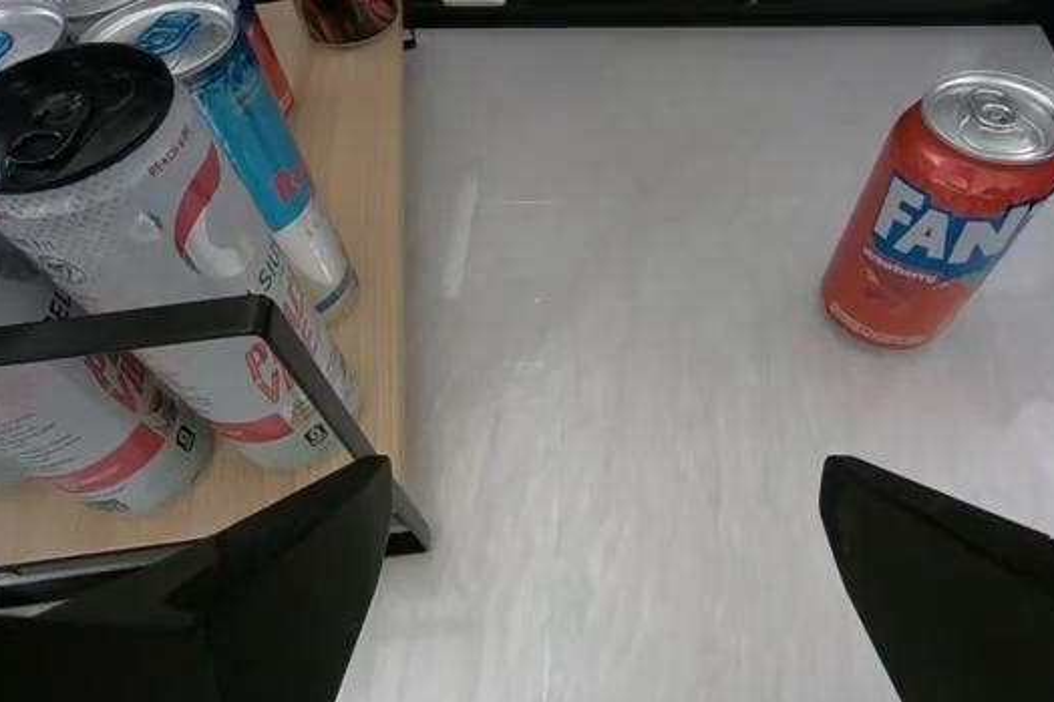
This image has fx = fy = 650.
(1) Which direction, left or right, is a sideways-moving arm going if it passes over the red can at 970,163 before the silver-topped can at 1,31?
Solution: Left.
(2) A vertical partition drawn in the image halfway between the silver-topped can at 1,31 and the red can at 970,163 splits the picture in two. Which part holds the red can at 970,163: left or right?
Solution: Right.
